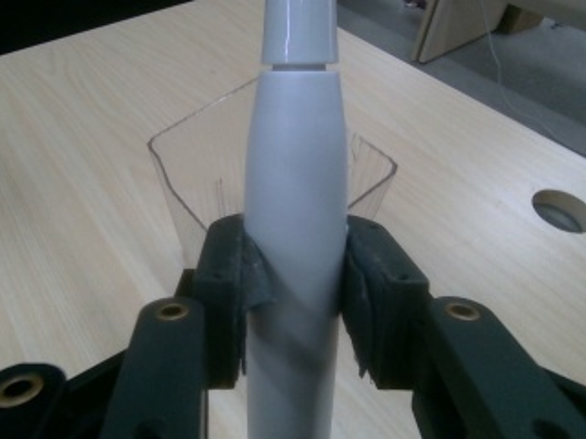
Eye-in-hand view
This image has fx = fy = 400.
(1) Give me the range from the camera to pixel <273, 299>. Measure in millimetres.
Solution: 90
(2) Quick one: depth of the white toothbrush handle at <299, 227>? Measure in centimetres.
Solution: 8.6
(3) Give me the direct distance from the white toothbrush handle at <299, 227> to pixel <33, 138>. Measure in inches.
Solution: 15.3
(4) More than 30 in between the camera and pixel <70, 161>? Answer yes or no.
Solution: No
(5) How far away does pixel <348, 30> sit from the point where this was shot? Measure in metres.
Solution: 1.936
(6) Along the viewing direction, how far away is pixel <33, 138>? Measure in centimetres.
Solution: 36.8
